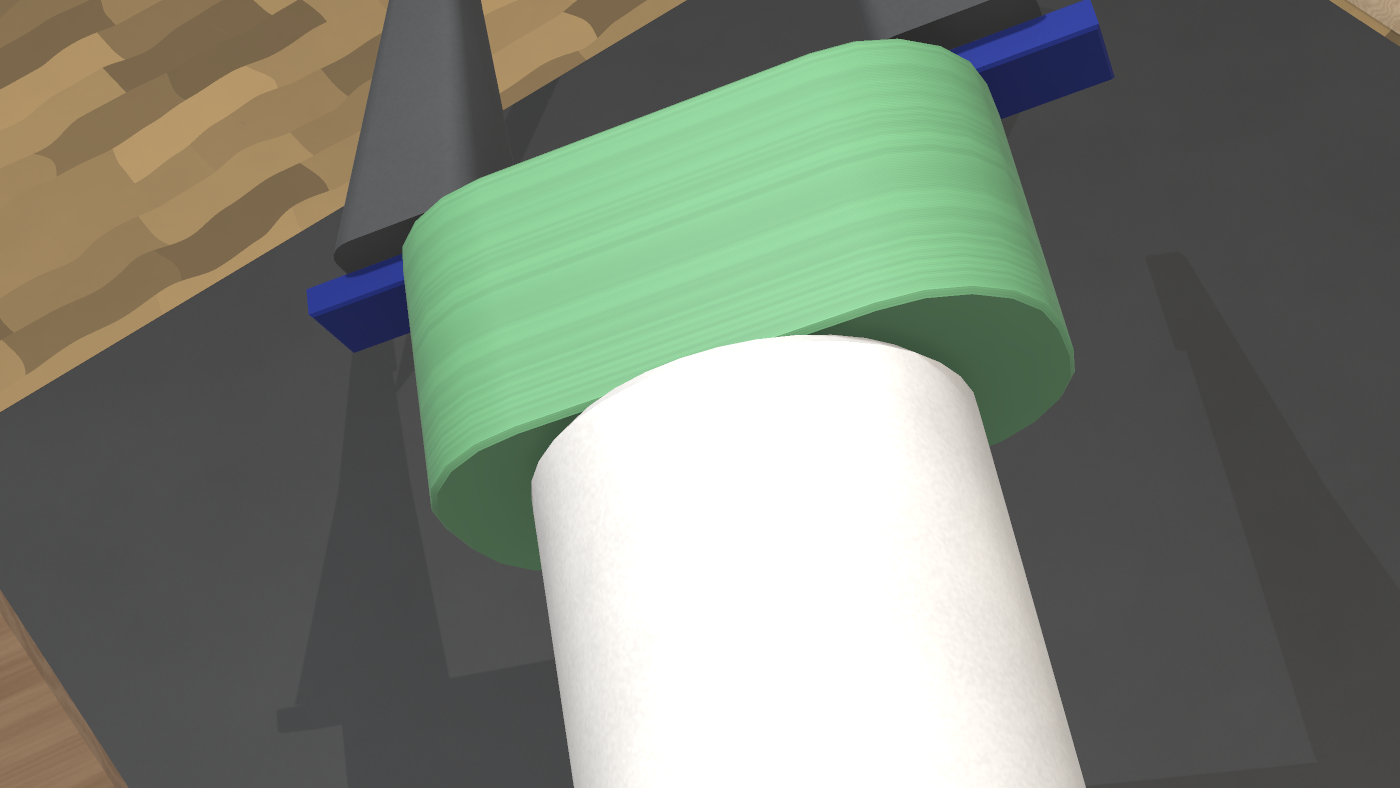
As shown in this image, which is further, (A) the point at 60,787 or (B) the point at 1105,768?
(B) the point at 1105,768

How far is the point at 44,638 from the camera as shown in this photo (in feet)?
1.67

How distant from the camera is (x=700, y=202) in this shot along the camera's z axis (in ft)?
0.90

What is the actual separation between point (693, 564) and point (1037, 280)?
0.07 meters

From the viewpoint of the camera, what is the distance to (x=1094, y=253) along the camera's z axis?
1.892ft

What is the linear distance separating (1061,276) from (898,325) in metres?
0.32

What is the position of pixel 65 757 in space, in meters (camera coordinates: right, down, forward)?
(-0.133, 0.076, 0.402)

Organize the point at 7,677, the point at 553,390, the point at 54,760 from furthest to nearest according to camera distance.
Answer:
the point at 54,760
the point at 7,677
the point at 553,390

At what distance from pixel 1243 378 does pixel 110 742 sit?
325 millimetres

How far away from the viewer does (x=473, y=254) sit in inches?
11.26

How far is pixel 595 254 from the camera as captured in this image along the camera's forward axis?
0.911 ft

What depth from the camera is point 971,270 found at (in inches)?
10.24

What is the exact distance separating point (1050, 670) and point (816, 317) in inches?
2.22

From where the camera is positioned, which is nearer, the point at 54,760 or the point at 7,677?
the point at 7,677

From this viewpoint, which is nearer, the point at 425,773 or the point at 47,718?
the point at 47,718

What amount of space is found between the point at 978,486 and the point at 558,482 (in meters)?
0.06

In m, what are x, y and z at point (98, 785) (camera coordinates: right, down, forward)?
(-0.130, 0.085, 0.416)

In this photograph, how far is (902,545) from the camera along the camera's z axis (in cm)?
24.3

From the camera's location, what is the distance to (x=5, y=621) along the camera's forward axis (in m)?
0.36

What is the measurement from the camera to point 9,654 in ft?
1.20

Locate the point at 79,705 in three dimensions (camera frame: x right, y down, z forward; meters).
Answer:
(-0.161, 0.081, 0.498)

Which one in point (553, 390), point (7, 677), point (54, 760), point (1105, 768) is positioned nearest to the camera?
point (553, 390)

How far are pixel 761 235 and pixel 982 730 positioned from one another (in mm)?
77
